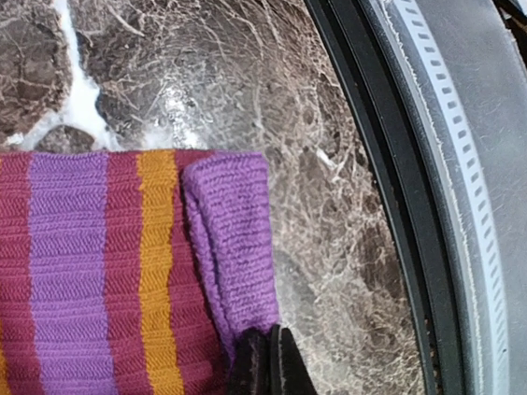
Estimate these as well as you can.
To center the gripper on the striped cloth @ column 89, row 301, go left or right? left
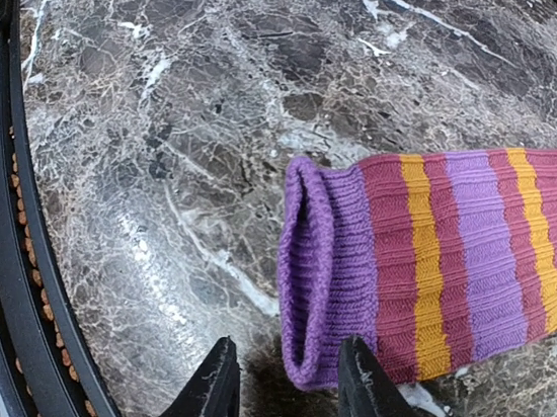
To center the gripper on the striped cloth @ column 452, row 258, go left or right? right
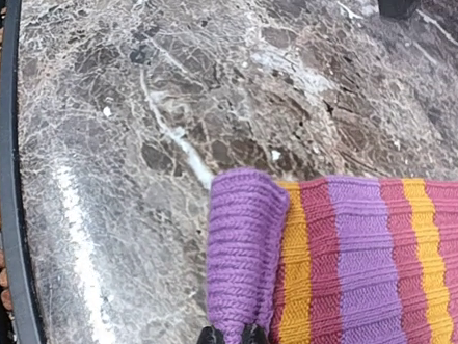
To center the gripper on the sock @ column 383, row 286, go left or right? right
